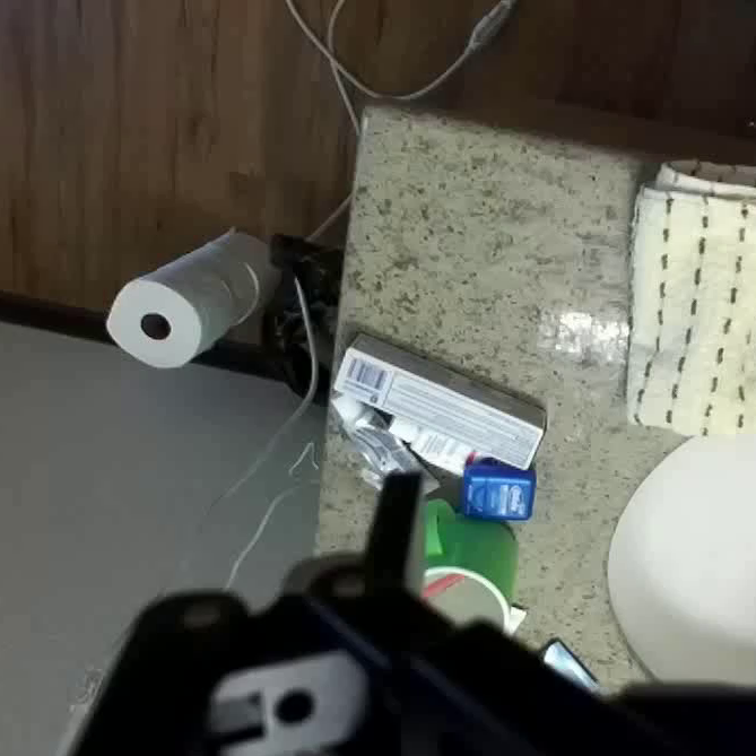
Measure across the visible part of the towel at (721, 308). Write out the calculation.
Real size: about 17.2 cm
Opposite edges: (710, 434), (734, 166)
Size in pixels = sqrt((734 - 710)^2 + (434 - 166)^2) = 269 px
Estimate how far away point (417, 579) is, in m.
0.140
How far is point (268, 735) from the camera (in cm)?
11.3
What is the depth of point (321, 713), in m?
0.115
